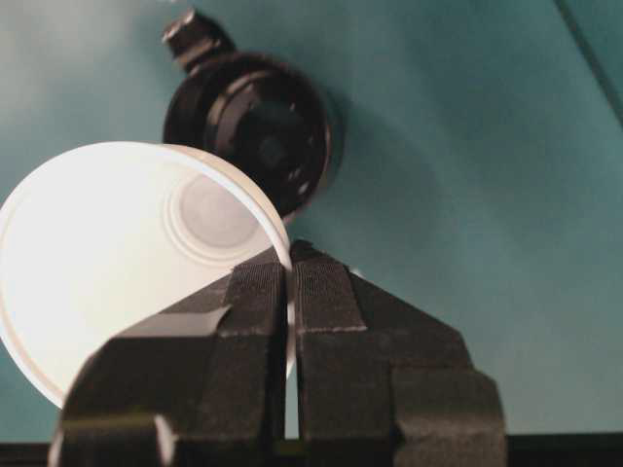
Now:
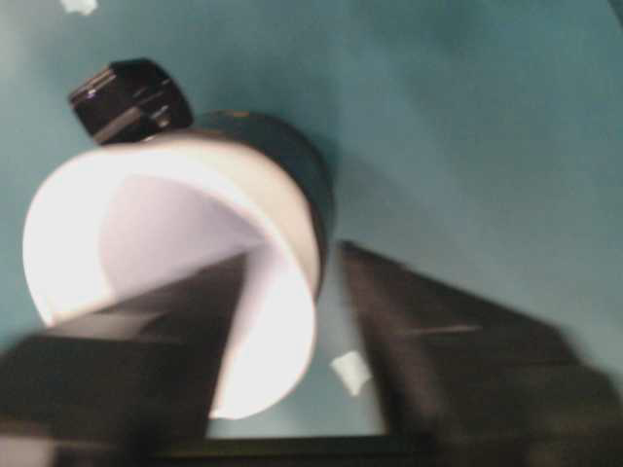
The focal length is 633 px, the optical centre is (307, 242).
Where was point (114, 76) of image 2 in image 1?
[192, 15]
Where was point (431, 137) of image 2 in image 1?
[420, 87]
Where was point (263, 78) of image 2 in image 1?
[296, 44]
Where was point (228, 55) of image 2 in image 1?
[272, 28]
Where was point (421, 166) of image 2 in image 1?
[413, 110]
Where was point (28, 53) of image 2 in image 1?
[129, 29]
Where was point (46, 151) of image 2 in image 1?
[135, 101]
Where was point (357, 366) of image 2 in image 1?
hidden
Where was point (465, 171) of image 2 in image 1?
[447, 114]
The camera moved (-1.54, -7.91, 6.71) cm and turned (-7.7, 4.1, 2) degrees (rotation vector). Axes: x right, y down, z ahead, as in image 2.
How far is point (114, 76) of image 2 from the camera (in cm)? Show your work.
Same point in image 1: (192, 15)
Lens distortion: small
Corrected for the turn = (192, 15) rotated by (7.7, -4.1, -2) degrees = (126, -86)
Shift in y = -86 - 76 = -162 px
Pixels from centre = -86 - 242 = -328 px
Depth = (focal length · move down - pixels from centre · move ahead) / shift = (633 · (-7.91) - (-328) · 6.71) / (-162) = (-5007.03 - (-2200.88)) / (-162) = -2806.15 / (-162) = 17.3 cm
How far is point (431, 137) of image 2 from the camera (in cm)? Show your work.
Same point in image 1: (420, 87)
Lens distortion: small
Corrected for the turn = (420, 87) rotated by (7.7, -4.1, -2) degrees = (370, -8)
Shift in y = -8 - 137 = -145 px
Pixels from centre = -8 - 242 = -250 px
Depth = (focal length · move down - pixels from centre · move ahead) / shift = (633 · (-7.91) - (-250) · 6.71) / (-145) = (-5007.03 - (-1677.5)) / (-145) = -3329.53 / (-145) = 23.0 cm
